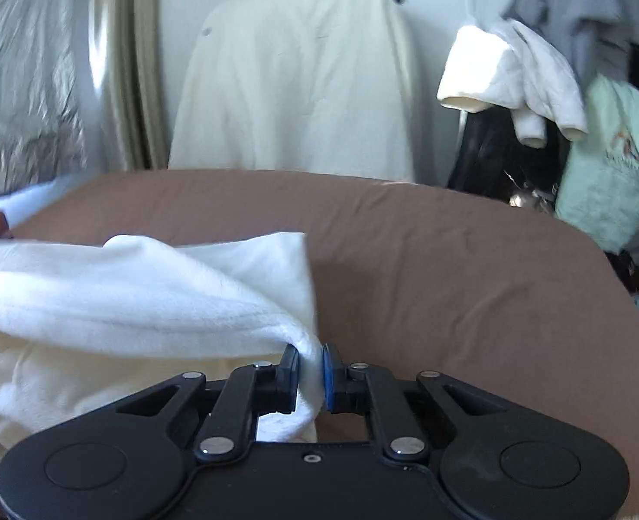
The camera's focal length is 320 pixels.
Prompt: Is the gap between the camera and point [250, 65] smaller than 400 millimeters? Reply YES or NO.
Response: NO.

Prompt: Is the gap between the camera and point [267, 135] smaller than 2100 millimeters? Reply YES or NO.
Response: YES.

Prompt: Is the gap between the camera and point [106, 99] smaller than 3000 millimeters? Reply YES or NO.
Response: YES.

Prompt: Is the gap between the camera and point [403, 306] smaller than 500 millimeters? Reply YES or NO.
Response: YES.

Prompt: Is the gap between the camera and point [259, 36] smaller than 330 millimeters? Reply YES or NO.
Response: NO.

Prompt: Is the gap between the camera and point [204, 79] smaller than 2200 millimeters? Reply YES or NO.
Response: YES.

